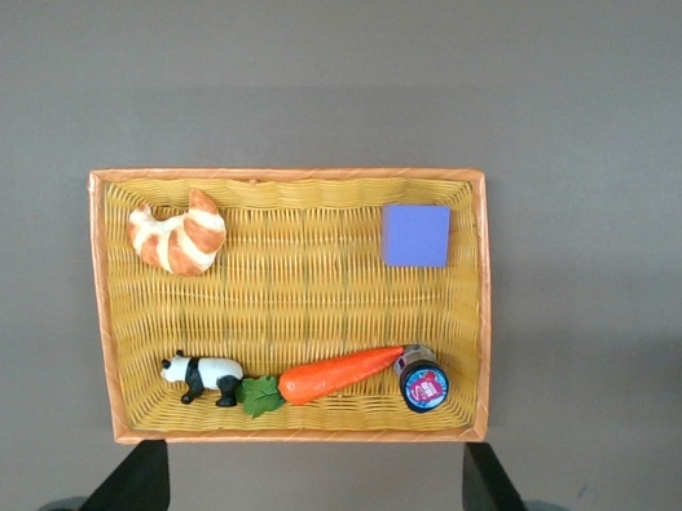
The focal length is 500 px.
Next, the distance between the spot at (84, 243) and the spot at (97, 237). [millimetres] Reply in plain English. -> Straight-line distance, the spot at (84, 243) to the spot at (97, 237): 78 millimetres.
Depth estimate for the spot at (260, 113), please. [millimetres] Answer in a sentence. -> The spot at (260, 113) is at a depth of 560 millimetres.
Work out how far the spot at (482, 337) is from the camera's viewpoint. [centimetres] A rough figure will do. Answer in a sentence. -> Relative to the camera, the spot at (482, 337) sits at a depth of 51 centimetres.
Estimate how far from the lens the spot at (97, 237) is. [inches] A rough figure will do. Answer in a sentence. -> From where the picture was taken, the spot at (97, 237) is about 20 inches away.
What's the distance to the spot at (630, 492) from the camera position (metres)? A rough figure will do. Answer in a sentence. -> The camera sees the spot at (630, 492) at a depth of 0.59 metres.
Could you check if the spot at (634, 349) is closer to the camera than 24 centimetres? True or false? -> False.
